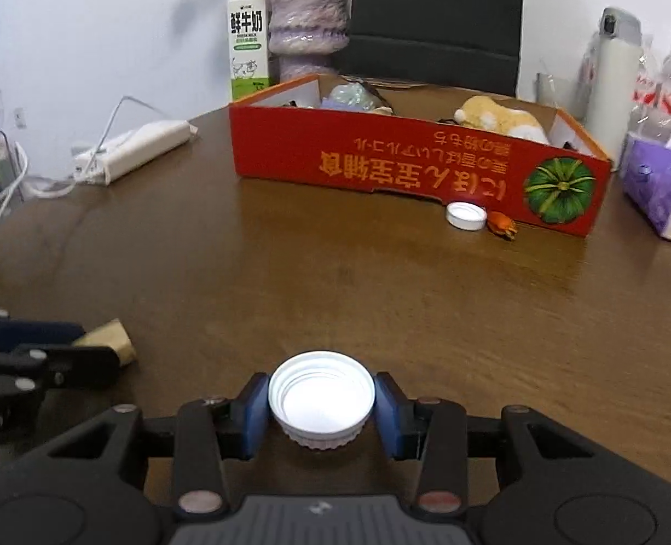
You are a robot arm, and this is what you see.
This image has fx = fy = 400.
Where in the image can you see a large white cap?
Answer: (321, 401)
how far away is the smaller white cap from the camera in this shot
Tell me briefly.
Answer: Estimated at 28.9 cm.
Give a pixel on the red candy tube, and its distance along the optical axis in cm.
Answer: I'd need a view that shows the red candy tube, and this one doesn't.
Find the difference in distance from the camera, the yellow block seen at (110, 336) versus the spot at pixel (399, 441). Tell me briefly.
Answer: The yellow block seen at (110, 336) is farther by 7.6 cm.
